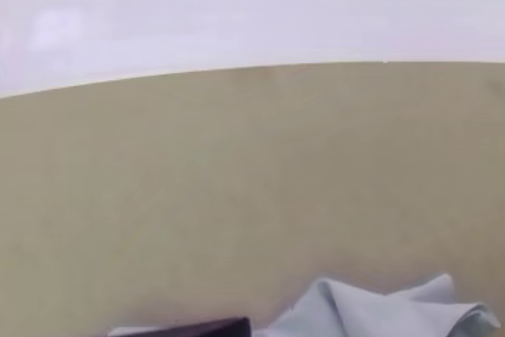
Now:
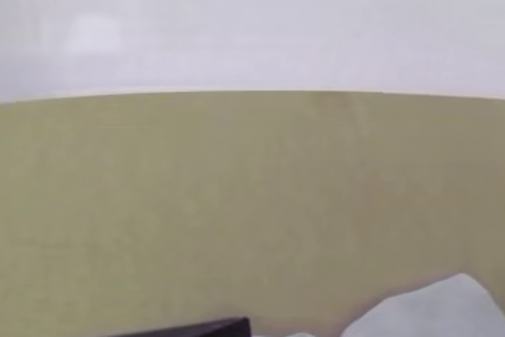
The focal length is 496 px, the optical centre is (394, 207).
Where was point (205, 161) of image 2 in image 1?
[126, 151]
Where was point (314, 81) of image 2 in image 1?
[250, 57]
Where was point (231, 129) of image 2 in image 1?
[152, 115]
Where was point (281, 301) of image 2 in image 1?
[209, 287]
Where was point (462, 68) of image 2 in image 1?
[405, 33]
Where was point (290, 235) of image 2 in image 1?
[214, 221]
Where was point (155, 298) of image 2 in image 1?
[81, 297]
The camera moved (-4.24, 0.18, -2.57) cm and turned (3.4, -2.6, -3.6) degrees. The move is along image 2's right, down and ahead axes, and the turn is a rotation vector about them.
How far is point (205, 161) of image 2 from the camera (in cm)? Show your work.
Match in image 1: (126, 151)
Lens distortion: too large to triangulate
Depth by eye: about 42.2 cm
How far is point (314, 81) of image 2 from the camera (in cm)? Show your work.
Match in image 1: (250, 57)
Lens distortion: too large to triangulate
Depth by eye: about 68.1 cm
